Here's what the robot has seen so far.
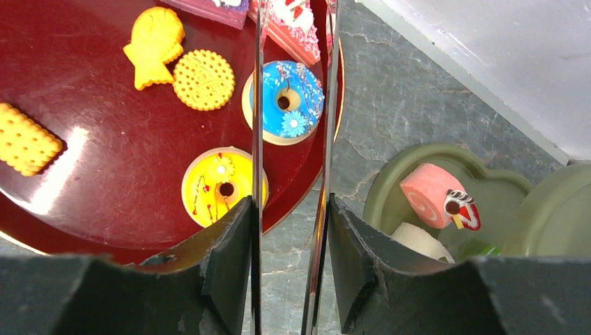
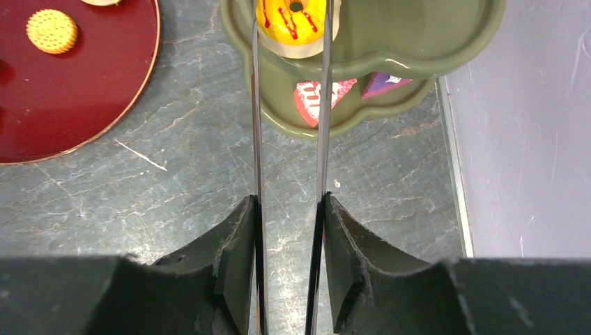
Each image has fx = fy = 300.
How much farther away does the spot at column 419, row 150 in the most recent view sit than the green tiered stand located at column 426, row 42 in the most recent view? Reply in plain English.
How much farther the spot at column 419, row 150 in the most recent view is than the green tiered stand located at column 426, row 42 in the most recent view from the camera: 144 mm.
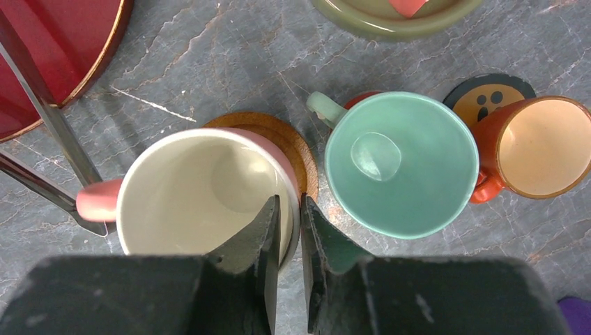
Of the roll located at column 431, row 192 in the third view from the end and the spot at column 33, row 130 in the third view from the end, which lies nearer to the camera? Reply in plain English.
From the camera's viewpoint, the closer of the roll located at column 431, row 192 in the third view from the end and the spot at column 33, row 130 in the third view from the end is the spot at column 33, row 130 in the third view from the end.
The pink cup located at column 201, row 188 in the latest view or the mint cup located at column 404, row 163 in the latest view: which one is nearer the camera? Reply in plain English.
Between the pink cup located at column 201, row 188 in the latest view and the mint cup located at column 404, row 163 in the latest view, the one more in the foreground is the pink cup.
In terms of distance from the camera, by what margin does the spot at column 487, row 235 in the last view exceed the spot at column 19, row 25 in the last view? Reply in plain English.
Along the optical axis, the spot at column 487, row 235 in the last view is offset behind the spot at column 19, row 25 in the last view by 42 mm.
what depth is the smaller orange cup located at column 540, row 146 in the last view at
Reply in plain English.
In camera coordinates, the smaller orange cup located at column 540, row 146 in the last view has a depth of 190 mm.
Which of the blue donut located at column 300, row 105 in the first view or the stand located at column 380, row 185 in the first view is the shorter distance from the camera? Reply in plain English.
Between the blue donut located at column 300, row 105 in the first view and the stand located at column 380, row 185 in the first view, the one that comes first in depth is the blue donut.
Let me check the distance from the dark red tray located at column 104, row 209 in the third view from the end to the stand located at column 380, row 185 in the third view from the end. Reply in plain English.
From the dark red tray located at column 104, row 209 in the third view from the end to the stand located at column 380, row 185 in the third view from the end it is 243 mm.
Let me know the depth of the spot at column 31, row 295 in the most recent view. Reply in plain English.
The spot at column 31, row 295 in the most recent view sits 32 mm from the camera.
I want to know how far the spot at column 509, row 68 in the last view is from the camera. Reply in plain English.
In camera coordinates, the spot at column 509, row 68 in the last view has a depth of 234 mm.
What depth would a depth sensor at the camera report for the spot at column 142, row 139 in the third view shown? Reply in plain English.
The estimated depth of the spot at column 142, row 139 in the third view shown from the camera is 236 mm.
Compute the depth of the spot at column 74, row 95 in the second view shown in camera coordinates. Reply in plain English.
The spot at column 74, row 95 in the second view shown is at a depth of 337 mm.
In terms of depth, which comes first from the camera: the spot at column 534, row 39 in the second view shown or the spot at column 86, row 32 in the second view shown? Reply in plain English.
Of the two, the spot at column 534, row 39 in the second view shown and the spot at column 86, row 32 in the second view shown, the one nearest the camera is the spot at column 534, row 39 in the second view shown.
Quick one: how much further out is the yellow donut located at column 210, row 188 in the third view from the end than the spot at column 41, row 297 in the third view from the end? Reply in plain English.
Measured from the camera, the yellow donut located at column 210, row 188 in the third view from the end sits behind the spot at column 41, row 297 in the third view from the end by 197 mm.
